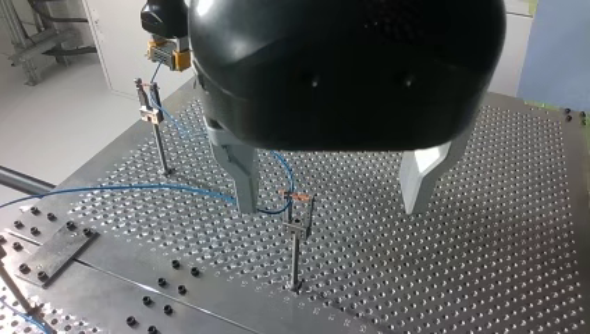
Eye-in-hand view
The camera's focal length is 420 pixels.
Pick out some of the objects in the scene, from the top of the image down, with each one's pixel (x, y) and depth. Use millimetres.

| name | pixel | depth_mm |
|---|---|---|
| metal clamp stand | [149, 114] | 622 |
| metal clamp stand | [299, 230] | 471 |
| metal plate | [500, 245] | 617 |

